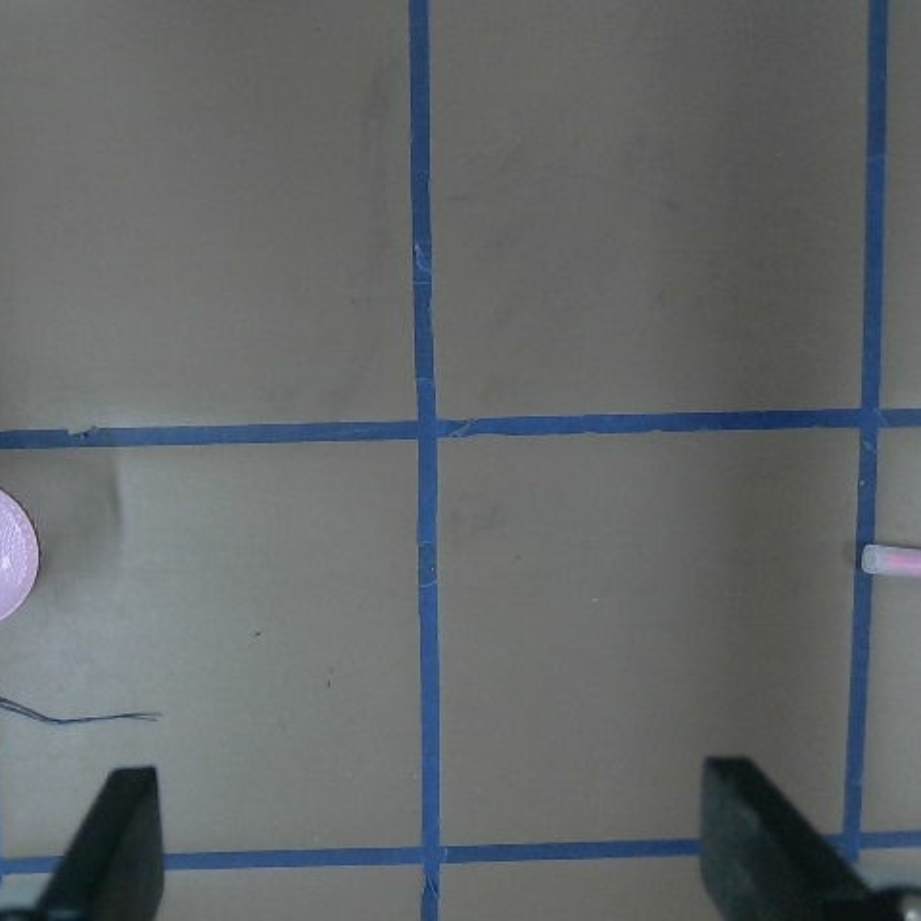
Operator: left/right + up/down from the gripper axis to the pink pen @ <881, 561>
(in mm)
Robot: To line the gripper up with the pink pen @ <881, 561> in its own frame, it should move 269 millimetres right and 32 millimetres down.
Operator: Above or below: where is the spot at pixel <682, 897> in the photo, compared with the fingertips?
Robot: In the photo, the spot at pixel <682, 897> is below the fingertips.
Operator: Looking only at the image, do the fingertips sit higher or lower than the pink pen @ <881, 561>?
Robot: In the image, the fingertips appear lower than the pink pen @ <881, 561>.
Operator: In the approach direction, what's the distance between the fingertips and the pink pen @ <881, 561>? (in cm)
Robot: Something like 31.9 centimetres.
